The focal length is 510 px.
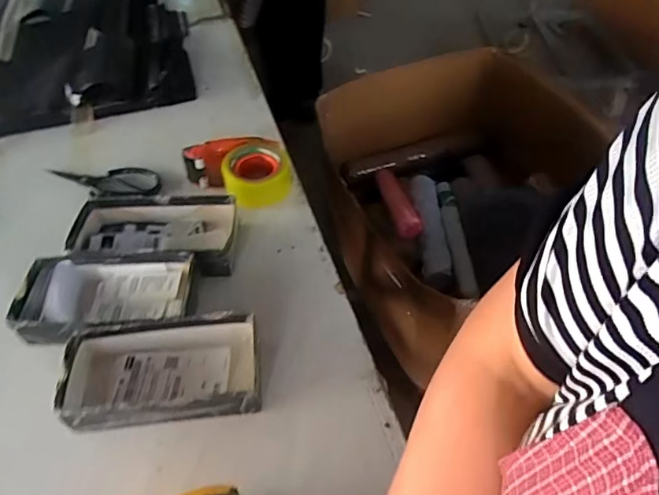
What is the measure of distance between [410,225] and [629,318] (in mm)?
1274

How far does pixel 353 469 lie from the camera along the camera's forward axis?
54.5 centimetres

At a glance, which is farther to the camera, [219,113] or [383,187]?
[383,187]

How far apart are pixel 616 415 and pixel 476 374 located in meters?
0.142

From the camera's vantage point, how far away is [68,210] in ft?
2.683

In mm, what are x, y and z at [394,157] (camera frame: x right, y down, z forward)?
(253, -353, 1988)

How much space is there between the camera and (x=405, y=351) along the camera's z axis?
124.4 cm

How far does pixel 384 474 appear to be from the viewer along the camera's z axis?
536mm

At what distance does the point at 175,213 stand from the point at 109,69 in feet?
1.952

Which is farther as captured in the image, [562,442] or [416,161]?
[416,161]

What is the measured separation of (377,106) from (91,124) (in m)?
1.029

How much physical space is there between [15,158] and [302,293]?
23.60 inches

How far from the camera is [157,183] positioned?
0.871m

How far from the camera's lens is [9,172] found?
2.863 ft

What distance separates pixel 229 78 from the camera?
1108 millimetres

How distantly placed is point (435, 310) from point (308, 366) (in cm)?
49.0

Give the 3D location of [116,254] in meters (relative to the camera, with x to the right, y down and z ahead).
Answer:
(-0.288, 0.010, 0.684)

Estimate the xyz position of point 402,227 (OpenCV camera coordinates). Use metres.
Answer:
(0.214, -0.059, 1.484)

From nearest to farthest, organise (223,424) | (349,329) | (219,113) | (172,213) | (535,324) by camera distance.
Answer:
(535,324) → (223,424) → (349,329) → (172,213) → (219,113)

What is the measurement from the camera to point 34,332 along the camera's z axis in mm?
629

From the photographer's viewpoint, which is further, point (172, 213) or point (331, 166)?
point (331, 166)

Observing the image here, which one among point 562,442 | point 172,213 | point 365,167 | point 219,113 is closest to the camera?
point 562,442

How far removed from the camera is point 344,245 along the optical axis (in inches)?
53.71
